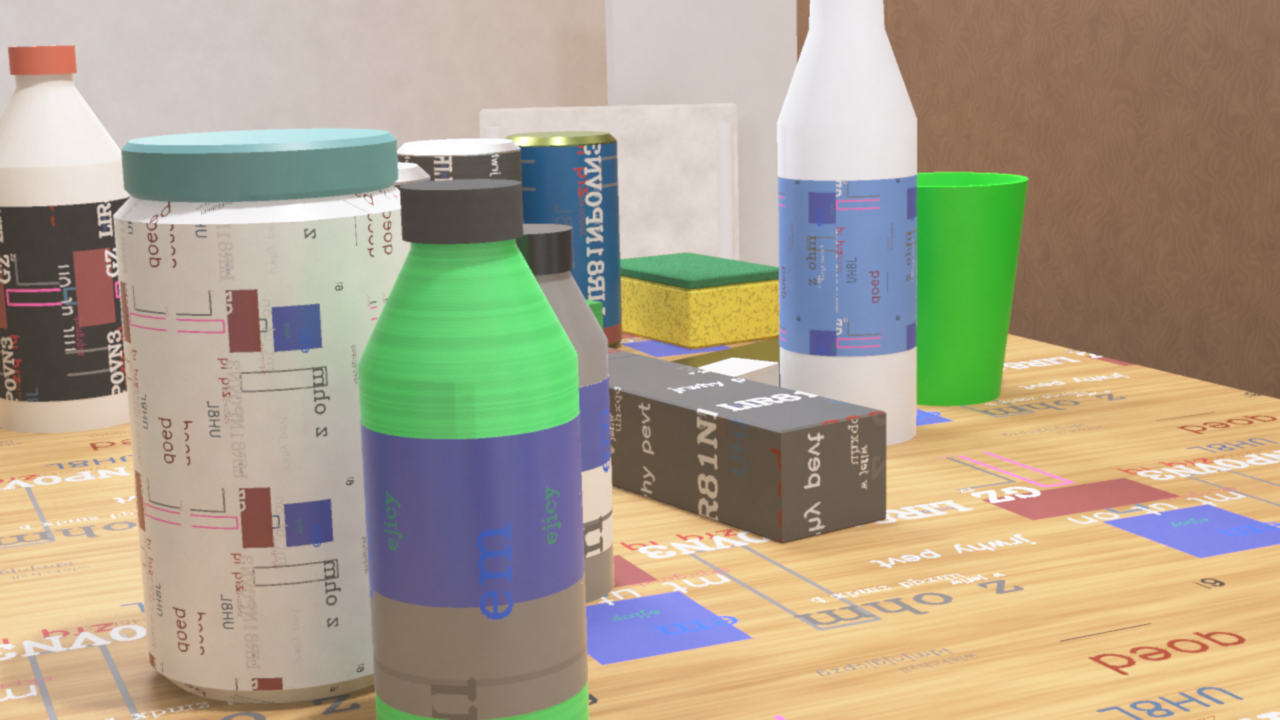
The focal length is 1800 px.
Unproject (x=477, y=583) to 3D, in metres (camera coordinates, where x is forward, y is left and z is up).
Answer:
(0.433, 0.039, -0.054)

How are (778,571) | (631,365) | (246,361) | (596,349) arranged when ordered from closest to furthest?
(246,361)
(596,349)
(778,571)
(631,365)

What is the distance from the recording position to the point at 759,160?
121.85 inches

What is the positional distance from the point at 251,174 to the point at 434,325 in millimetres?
75

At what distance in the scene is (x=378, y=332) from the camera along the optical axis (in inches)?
17.30

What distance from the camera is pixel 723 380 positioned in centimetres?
71.7

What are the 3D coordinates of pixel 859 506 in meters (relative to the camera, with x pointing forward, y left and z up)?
(0.652, -0.080, -0.053)

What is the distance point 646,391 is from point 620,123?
2264 mm

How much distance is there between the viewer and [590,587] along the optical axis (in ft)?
1.883

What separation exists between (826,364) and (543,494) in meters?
0.350

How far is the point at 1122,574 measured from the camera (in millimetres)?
590

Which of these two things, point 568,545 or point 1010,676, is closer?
point 568,545

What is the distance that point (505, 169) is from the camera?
0.945 meters

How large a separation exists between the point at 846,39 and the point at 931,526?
221 millimetres

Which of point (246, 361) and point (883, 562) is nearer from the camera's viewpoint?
point (246, 361)

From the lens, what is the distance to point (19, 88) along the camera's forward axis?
838 mm

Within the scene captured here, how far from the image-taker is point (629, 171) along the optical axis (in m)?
2.941
